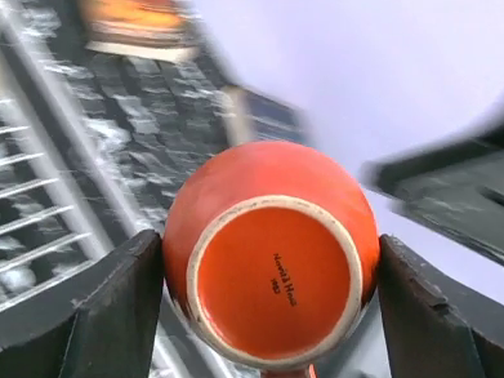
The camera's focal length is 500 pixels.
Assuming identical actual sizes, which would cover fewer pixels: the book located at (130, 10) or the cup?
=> the book
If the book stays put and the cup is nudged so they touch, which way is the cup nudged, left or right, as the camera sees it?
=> left
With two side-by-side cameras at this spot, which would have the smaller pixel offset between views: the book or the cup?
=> the book
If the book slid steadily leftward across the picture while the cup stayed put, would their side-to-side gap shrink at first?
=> no
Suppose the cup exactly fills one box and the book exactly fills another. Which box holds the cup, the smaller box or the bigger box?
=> the smaller box
